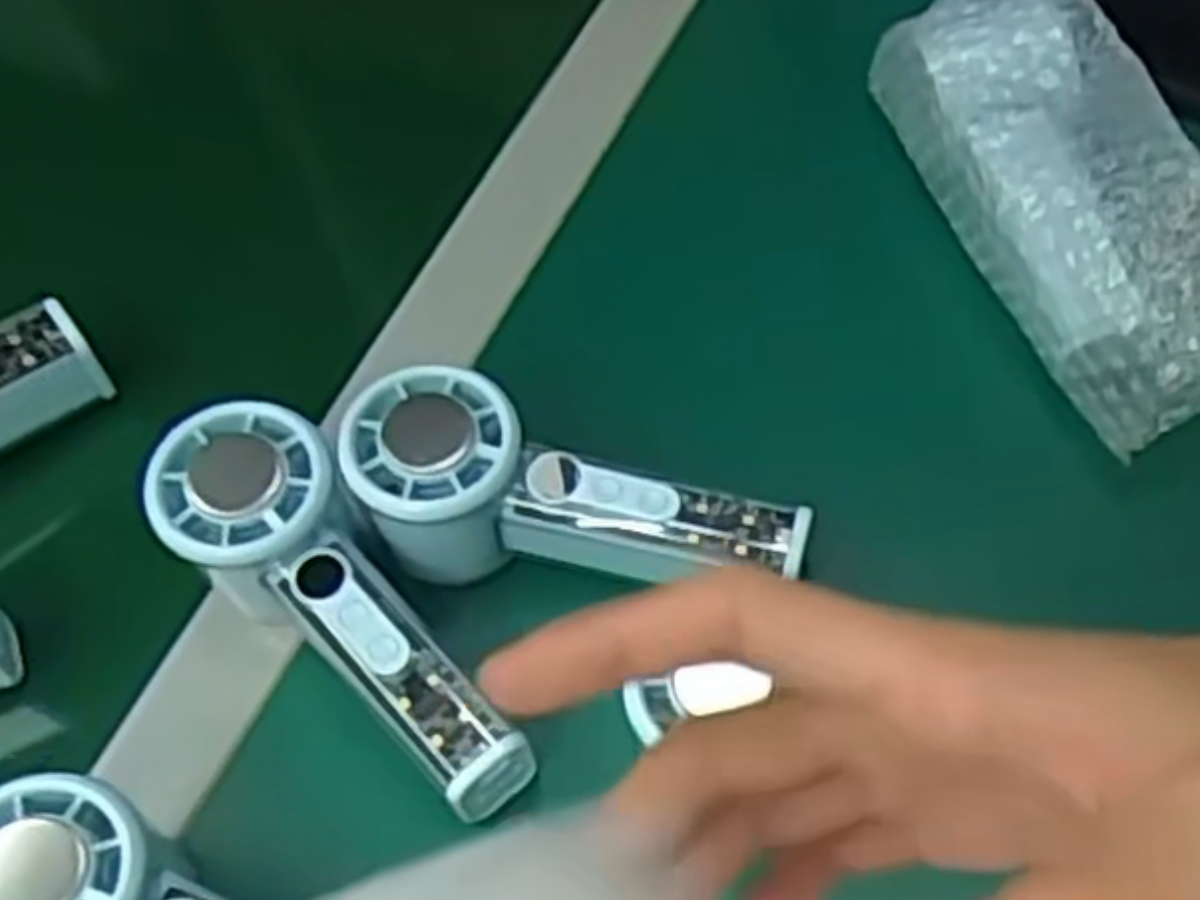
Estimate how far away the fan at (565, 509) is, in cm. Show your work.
Edges: (361, 393), (798, 576)
Physical size ≈ 15.7 cm
Apparent size = √((798 - 361)² + (576 - 393)²) = 474 px
Focal length ≈ 1350 px
Depth = focal length × physical size / apparent size = 1350 × 15.7 / 474 = 44.7 cm
